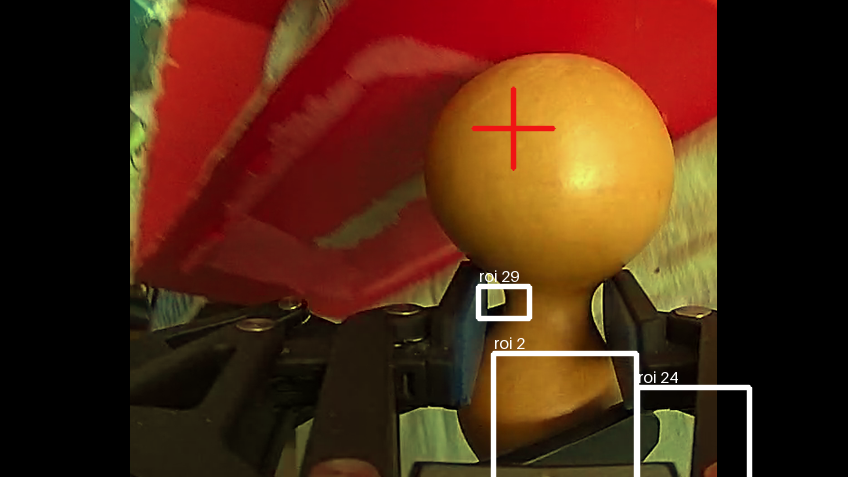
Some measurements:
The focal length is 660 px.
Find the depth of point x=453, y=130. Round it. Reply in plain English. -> Relative to the camera, point x=453, y=130 sits at a depth of 13 cm.
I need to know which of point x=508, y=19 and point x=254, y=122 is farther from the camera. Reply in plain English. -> Of point x=508, y=19 and point x=254, y=122, the camera is farther from point x=254, y=122.
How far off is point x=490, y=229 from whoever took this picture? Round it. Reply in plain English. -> Relative to the camera, point x=490, y=229 sits at a depth of 12 cm.
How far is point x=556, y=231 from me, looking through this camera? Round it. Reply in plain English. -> The range from the camera to point x=556, y=231 is 12 cm.
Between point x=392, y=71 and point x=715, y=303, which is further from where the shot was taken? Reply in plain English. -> Of the two, point x=715, y=303 and point x=392, y=71, the farther is point x=715, y=303.
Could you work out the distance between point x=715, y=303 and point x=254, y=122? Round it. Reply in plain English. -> The real-world distance between point x=715, y=303 and point x=254, y=122 is approximately 15 cm.
